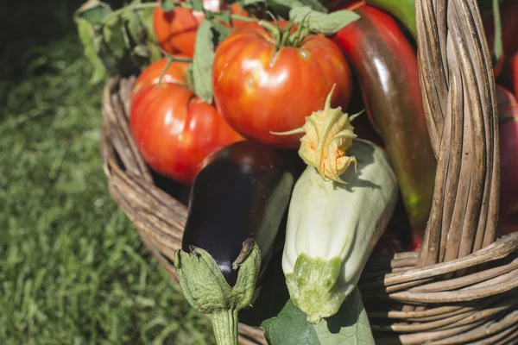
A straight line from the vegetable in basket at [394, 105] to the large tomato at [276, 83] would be 8 cm long.
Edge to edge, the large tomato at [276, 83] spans 9 cm.
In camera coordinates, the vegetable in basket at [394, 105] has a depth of 60 cm.
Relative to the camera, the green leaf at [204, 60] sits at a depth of 66 cm.
